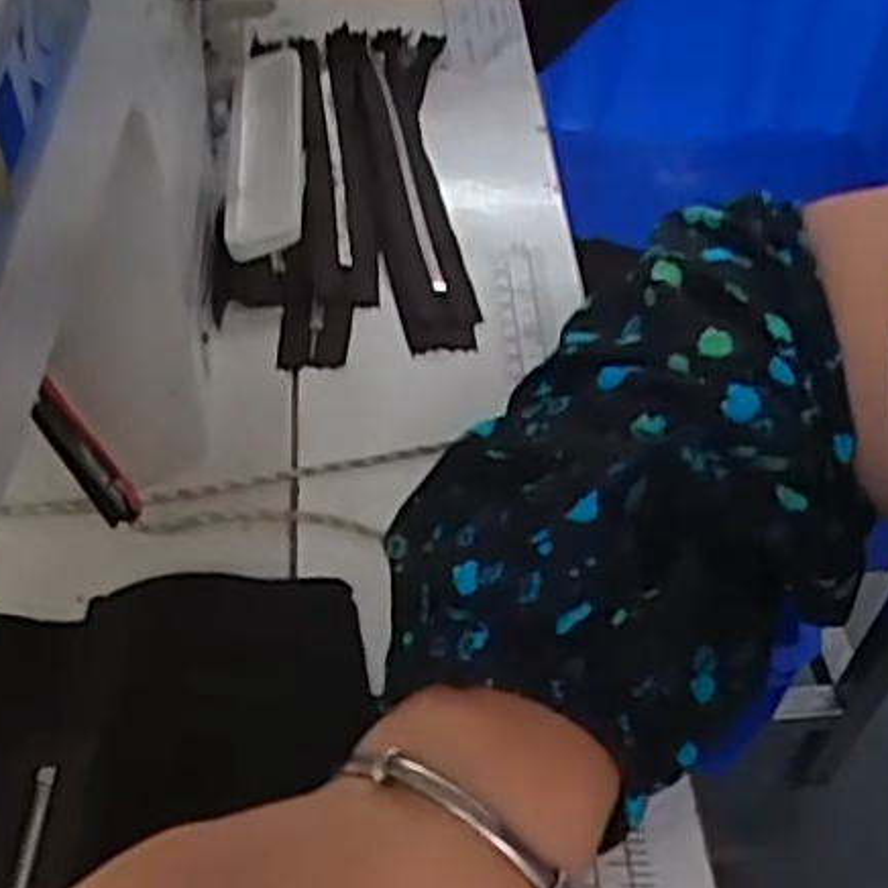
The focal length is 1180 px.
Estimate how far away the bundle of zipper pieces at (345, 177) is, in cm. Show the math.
Endpoints: (343, 24), (341, 366)
Physical span ≈ 14.4 cm
Span in pixels = √((343 - 341)² + (366 - 24)²) = 342 px
Depth = focal length · physical span / span in pixels = 1180 · 14.4 / 342 = 49.7 cm
